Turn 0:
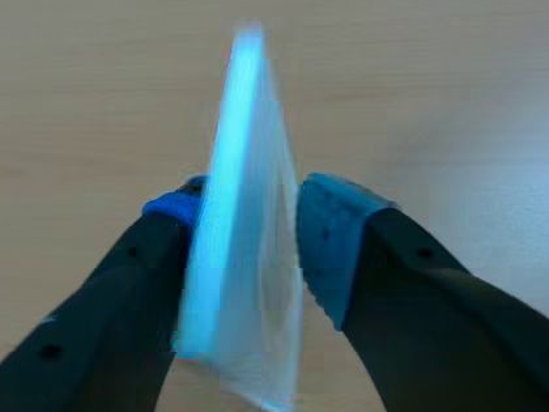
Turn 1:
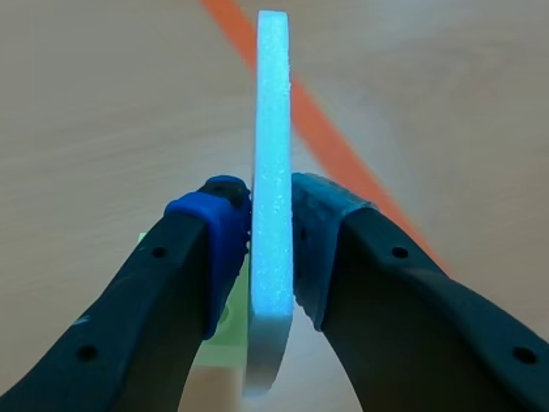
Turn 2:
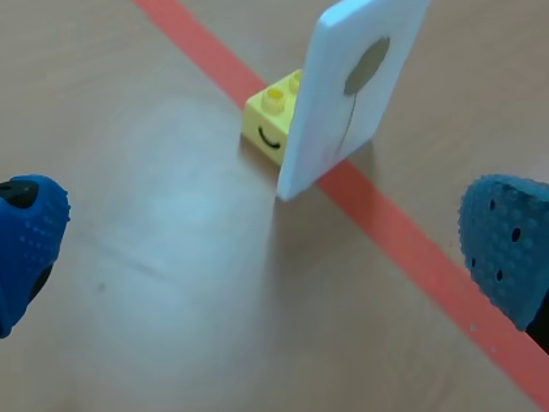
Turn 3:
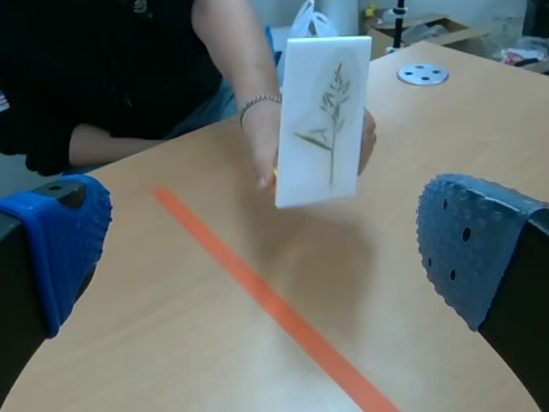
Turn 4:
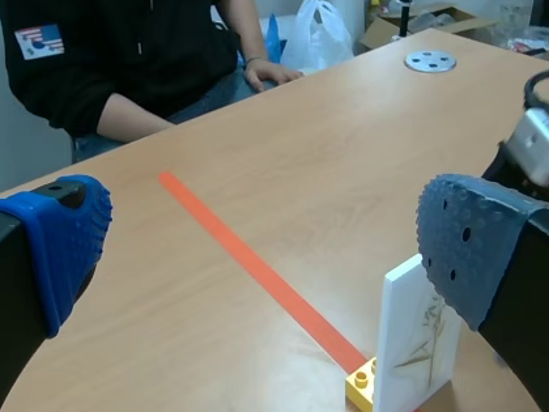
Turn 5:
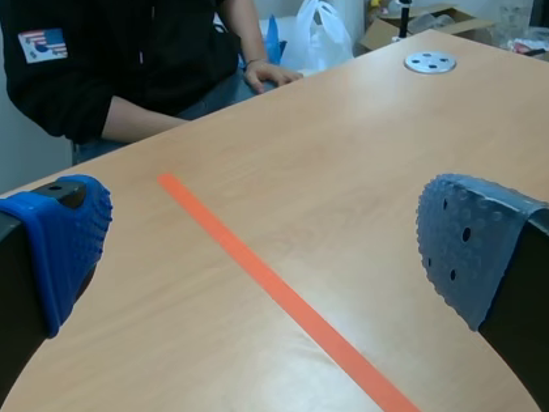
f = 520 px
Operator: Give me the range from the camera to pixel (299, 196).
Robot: 567 millimetres
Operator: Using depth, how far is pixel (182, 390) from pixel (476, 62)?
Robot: 676 millimetres
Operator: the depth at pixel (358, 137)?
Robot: 658 millimetres
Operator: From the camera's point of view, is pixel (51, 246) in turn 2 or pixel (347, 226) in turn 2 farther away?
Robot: pixel (347, 226) in turn 2
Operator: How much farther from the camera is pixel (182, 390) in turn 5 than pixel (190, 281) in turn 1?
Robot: 289 millimetres
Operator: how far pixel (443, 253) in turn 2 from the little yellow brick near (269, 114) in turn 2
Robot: 84 millimetres
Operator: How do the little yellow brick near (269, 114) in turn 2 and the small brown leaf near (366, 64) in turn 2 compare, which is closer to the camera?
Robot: the small brown leaf
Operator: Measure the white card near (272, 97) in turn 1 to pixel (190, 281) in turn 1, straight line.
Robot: 45 millimetres
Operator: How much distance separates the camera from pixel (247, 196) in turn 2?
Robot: 198 millimetres
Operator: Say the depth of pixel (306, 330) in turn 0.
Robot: 189 millimetres
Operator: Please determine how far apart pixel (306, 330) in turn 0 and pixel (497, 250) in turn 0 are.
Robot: 70 millimetres
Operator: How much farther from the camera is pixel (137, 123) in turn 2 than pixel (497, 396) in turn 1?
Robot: 136 millimetres
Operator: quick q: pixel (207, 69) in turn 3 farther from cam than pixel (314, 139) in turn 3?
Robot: yes
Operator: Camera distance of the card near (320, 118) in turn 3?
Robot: 411 millimetres
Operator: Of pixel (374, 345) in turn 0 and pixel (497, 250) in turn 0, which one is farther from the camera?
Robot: pixel (497, 250) in turn 0
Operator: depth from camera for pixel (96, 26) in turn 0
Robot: 244 millimetres
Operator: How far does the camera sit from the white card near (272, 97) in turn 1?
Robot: 115 millimetres
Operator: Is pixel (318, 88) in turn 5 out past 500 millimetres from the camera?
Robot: yes
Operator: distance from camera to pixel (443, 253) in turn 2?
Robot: 202 millimetres
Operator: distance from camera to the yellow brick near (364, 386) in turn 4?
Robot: 365 millimetres
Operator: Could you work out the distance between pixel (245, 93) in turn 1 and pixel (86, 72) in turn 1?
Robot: 82 millimetres
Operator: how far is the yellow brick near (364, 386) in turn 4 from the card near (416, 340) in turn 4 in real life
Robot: 63 millimetres
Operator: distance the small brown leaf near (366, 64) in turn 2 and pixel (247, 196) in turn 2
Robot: 67 millimetres
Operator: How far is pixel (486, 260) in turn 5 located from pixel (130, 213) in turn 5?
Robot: 490 millimetres
